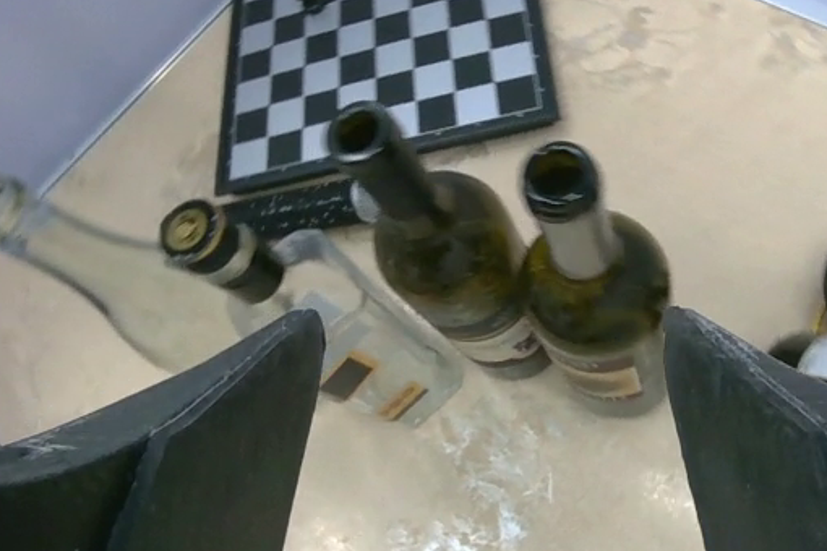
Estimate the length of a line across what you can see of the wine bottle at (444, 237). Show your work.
Actual span ≈ 7.0 cm
Edge pixels: (378, 267), (505, 212)
Apparent span = √((505 - 378)² + (267 - 212)²) = 138 px
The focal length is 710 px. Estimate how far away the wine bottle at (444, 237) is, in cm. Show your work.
Depth = focal length × actual span / apparent span = 710 × 7.0 / 138 = 36.0 cm
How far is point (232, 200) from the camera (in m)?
0.641
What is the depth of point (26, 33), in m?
0.661
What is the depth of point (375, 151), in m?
0.268
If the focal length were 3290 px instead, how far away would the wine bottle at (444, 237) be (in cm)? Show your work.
Depth = focal length × actual span / apparent span = 3290 × 7.0 / 138 = 166.9 cm
